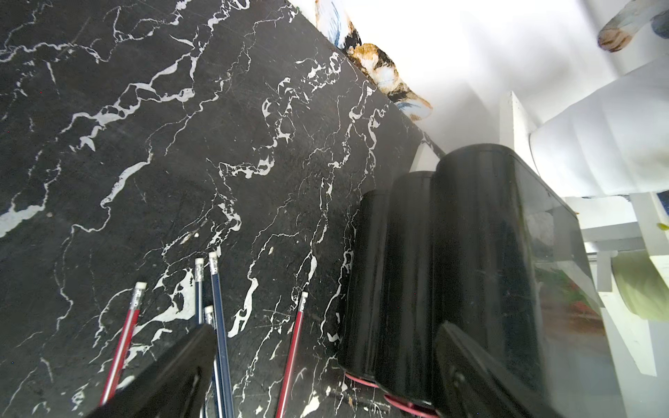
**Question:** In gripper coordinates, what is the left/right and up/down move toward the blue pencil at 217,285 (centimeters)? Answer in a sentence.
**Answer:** In the tool frame, pointing the fingers straight at the blue pencil at 217,285 calls for a shift of 10.2 centimetres left and 7.2 centimetres down.

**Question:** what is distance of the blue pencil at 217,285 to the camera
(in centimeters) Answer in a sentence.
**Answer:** The blue pencil at 217,285 is at a depth of 21.6 centimetres.

